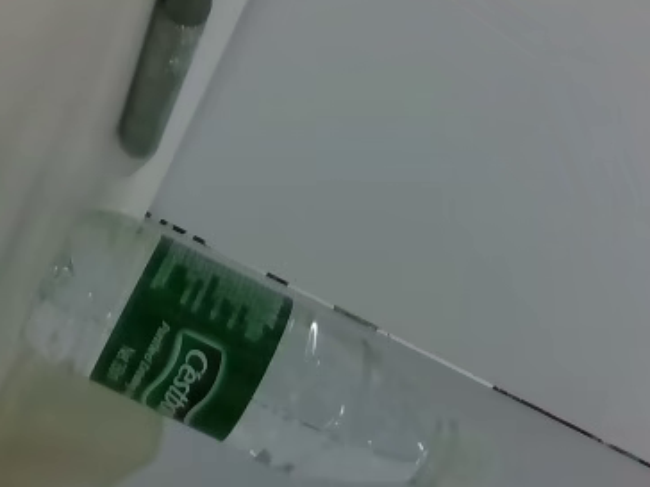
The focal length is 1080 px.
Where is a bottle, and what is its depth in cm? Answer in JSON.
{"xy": [140, 309], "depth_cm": 36.3}
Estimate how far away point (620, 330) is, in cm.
92.6
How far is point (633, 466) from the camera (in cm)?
99.0
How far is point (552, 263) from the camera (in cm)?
89.9
